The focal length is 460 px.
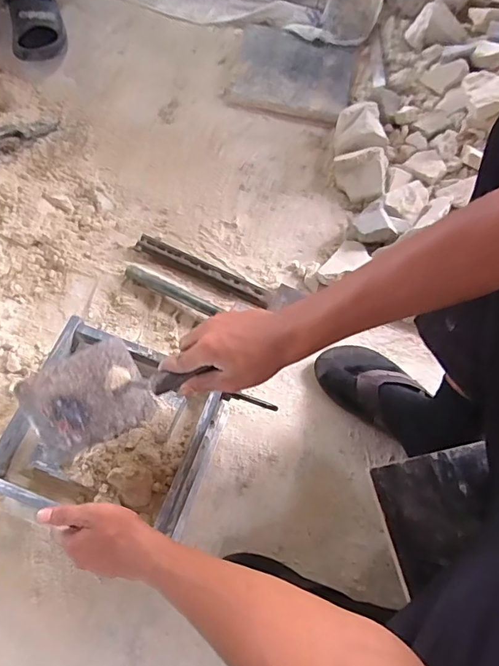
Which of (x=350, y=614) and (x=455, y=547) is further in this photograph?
(x=455, y=547)

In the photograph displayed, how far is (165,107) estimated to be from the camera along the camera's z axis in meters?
0.965

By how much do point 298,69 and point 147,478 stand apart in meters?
0.937

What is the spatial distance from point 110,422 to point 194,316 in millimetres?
267

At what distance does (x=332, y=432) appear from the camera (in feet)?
2.322

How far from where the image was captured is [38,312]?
75.7 centimetres

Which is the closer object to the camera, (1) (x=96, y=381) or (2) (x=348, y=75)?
(1) (x=96, y=381)

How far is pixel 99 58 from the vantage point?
102.8 cm

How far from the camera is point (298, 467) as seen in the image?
676 mm

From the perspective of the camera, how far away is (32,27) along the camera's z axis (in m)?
0.971

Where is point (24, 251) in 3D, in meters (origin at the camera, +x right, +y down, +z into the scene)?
(-0.384, -0.136, 0.777)

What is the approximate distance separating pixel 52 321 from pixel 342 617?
0.636 metres

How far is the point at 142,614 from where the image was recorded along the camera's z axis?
57.2 centimetres

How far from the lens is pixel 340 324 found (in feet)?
1.417

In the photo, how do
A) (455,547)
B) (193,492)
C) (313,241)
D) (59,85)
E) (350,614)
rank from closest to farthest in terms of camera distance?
(350,614) < (455,547) < (193,492) < (313,241) < (59,85)

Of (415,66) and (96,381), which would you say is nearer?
(96,381)

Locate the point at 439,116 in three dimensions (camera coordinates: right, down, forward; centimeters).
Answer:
(36.9, -41.8, 95.1)

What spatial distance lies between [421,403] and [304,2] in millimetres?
1002

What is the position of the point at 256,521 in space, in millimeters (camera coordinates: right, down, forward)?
(9, 269, 635)

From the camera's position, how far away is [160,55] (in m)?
1.044

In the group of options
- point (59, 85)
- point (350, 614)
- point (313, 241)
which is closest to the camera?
point (350, 614)

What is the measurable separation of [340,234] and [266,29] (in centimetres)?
57.5

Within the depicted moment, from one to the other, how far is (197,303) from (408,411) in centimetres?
36.0
